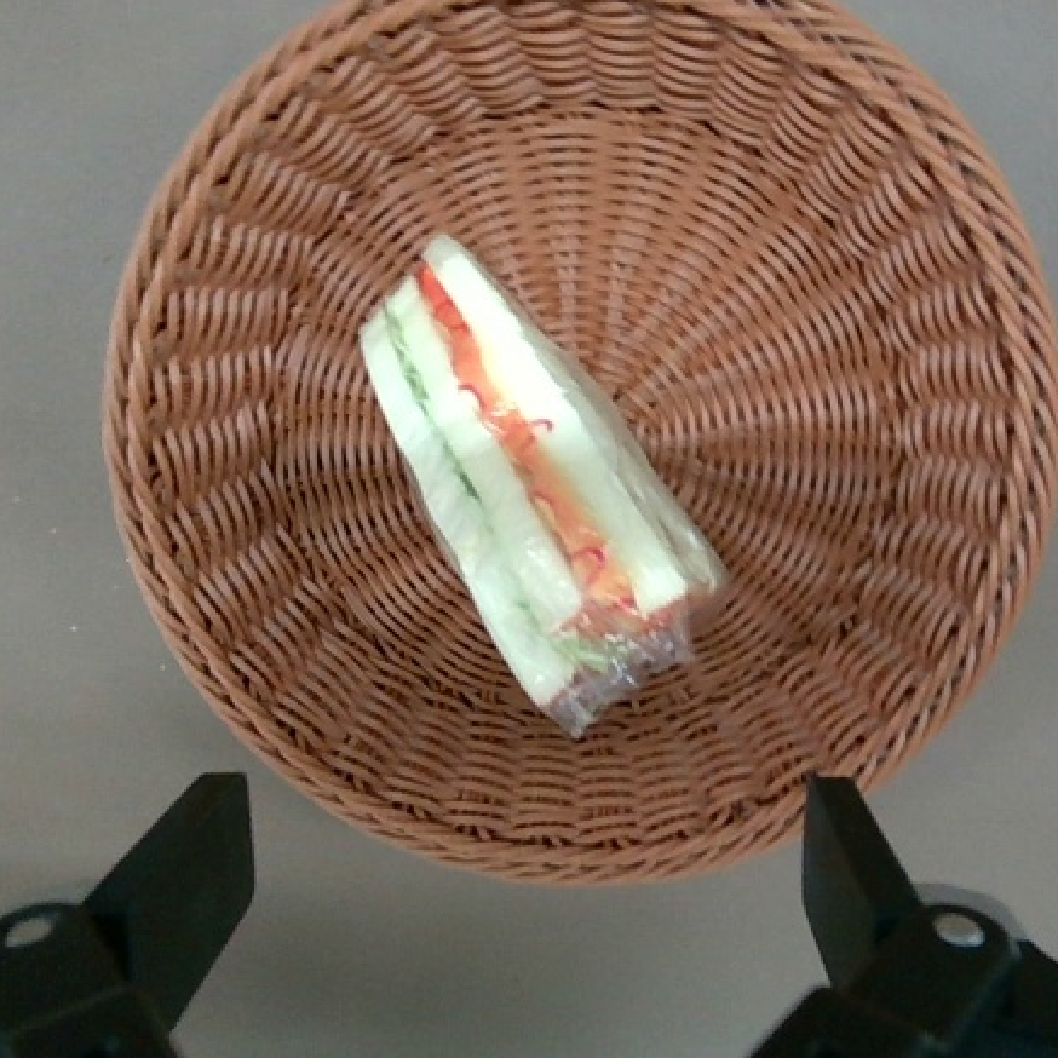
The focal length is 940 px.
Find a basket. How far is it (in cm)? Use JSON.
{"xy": [865, 383], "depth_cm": 32.0}
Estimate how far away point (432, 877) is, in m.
0.38
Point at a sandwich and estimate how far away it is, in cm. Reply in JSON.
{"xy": [538, 480], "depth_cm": 23.7}
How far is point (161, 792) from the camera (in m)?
0.37
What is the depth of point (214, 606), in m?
0.31
